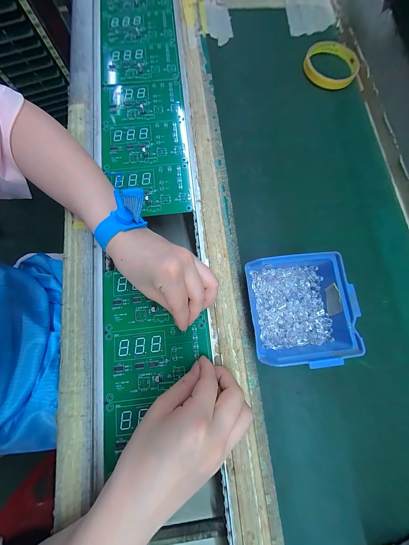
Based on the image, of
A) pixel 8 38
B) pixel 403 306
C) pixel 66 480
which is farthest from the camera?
pixel 8 38

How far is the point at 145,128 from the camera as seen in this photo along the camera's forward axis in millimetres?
280

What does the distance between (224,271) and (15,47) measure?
0.840m

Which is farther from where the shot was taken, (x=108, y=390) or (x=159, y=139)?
(x=159, y=139)

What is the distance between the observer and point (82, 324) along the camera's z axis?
0.212 meters

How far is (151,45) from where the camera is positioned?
1.045 feet

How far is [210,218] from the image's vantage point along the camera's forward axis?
23.9cm

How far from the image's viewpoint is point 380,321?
0.219 m

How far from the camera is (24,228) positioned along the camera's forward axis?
1.137m

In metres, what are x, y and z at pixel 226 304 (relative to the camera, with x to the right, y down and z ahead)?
(0.026, 0.039, 0.219)

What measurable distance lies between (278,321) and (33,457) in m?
1.173

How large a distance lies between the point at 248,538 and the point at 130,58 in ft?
2.181

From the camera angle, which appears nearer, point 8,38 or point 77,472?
point 77,472

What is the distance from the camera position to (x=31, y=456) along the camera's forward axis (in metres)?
0.739

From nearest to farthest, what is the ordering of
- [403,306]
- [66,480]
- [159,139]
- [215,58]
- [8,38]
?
[66,480] < [403,306] < [159,139] < [215,58] < [8,38]

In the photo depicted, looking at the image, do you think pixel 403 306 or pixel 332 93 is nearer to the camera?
pixel 403 306

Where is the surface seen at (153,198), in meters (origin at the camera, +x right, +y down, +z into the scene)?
(-0.072, -0.106, 0.256)

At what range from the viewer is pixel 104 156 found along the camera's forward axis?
0.888 feet

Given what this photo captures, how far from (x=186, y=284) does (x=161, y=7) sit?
539 millimetres

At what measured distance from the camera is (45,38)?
490 millimetres

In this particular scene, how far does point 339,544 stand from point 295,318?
8.67 inches

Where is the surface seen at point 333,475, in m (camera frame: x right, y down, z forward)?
(0.138, 0.216, 0.192)

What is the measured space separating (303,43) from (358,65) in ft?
0.324
